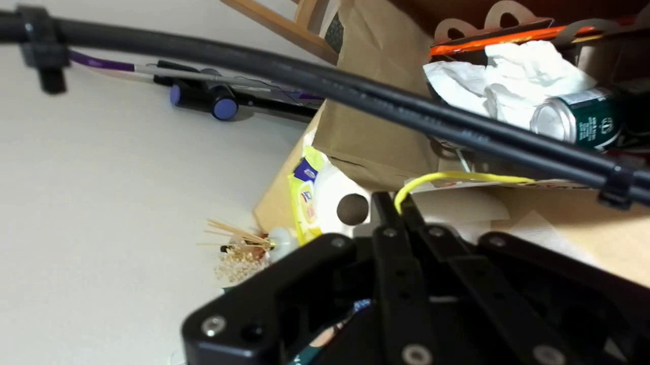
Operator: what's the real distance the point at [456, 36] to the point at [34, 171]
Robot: 84.0 cm.
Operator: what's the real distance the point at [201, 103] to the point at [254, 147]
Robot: 23.3 cm.
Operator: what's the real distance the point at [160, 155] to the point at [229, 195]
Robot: 21.2 cm.
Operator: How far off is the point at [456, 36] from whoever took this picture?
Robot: 42.3 cm.
